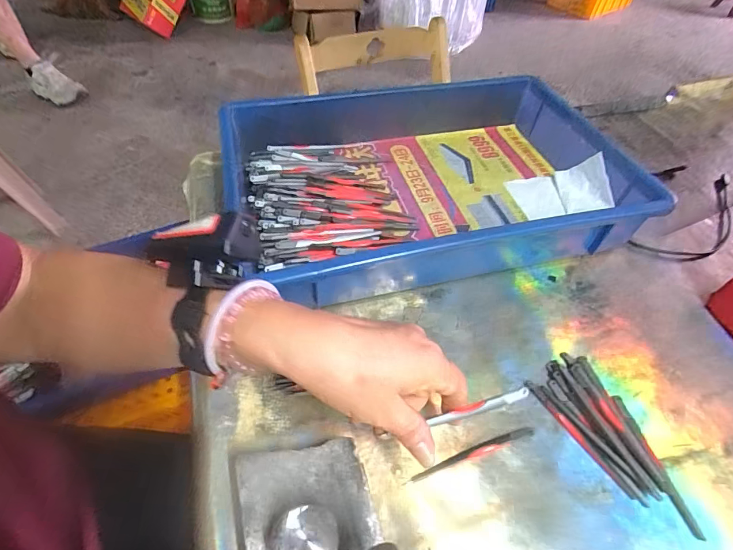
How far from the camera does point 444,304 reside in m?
0.394

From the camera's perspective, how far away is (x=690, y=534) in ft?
0.910

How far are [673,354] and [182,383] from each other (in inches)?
25.49

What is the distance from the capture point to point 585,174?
0.483 metres

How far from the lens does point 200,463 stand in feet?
0.994

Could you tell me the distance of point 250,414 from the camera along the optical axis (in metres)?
0.324

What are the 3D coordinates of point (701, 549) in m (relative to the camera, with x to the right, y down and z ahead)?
(0.226, 0.185, 0.271)

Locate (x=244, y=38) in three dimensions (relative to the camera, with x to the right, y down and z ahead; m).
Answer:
(-0.650, -1.253, 2.133)

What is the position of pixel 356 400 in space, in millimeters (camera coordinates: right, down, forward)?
(-6, 71, 226)

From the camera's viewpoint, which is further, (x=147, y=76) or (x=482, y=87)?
(x=147, y=76)

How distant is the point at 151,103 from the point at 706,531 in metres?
2.157

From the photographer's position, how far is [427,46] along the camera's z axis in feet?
2.979

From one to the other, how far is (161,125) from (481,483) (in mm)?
1824

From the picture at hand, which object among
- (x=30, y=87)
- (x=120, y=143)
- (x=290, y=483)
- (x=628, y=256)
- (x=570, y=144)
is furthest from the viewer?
(x=30, y=87)

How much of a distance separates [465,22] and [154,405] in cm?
234.4

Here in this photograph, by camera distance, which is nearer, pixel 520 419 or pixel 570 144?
pixel 520 419

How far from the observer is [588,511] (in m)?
0.285

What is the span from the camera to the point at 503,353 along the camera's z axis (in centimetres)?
36.3

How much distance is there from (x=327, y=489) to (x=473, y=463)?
11.5 cm

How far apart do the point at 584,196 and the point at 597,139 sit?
6.8 cm

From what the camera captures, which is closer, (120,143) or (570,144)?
(570,144)

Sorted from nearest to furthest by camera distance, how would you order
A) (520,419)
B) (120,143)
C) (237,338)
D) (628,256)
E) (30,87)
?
1. (237,338)
2. (520,419)
3. (628,256)
4. (120,143)
5. (30,87)

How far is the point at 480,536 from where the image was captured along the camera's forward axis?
0.901ft
